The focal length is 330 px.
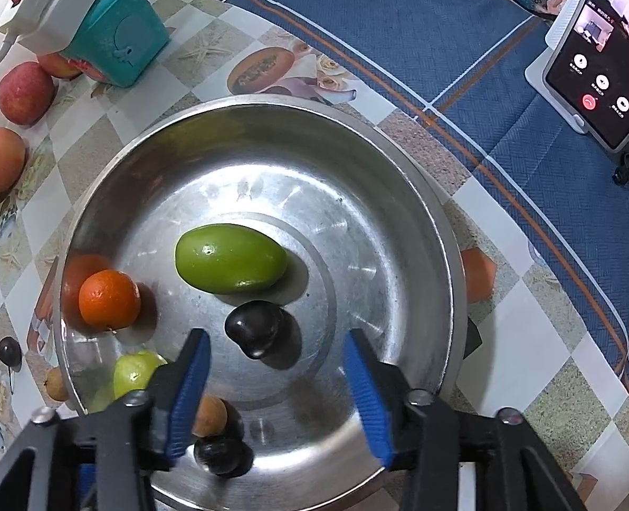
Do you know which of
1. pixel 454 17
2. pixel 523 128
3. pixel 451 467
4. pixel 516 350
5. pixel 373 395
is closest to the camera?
pixel 451 467

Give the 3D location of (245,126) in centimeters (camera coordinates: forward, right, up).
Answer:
(17.3, -3.8, 7.4)

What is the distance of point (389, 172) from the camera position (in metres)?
0.149

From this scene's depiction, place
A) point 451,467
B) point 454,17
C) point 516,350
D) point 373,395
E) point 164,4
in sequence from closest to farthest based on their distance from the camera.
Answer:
point 451,467
point 373,395
point 516,350
point 454,17
point 164,4

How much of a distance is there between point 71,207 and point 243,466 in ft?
0.759

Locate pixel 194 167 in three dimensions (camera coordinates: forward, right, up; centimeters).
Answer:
(18.8, -7.4, 5.6)

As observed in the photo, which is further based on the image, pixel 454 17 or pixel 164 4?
pixel 164 4

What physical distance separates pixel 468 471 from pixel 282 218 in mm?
186

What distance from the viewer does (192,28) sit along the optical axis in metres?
0.228

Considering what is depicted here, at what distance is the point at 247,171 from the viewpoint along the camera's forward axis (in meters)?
0.188

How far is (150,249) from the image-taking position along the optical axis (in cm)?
18.9

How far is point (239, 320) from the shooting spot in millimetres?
152

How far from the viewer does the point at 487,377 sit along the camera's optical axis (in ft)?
0.495

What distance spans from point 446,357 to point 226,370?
0.384 feet

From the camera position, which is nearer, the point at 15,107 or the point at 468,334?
the point at 468,334

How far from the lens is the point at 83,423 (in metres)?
0.062

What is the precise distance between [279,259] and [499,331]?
0.413ft

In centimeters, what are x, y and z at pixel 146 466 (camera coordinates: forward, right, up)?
(5.8, -3.9, -5.2)

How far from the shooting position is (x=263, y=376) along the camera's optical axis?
168 mm

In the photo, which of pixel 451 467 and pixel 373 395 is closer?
pixel 451 467

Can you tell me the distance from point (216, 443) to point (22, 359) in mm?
214

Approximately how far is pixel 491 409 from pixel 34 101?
477 mm

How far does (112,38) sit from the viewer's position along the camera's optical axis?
173 millimetres
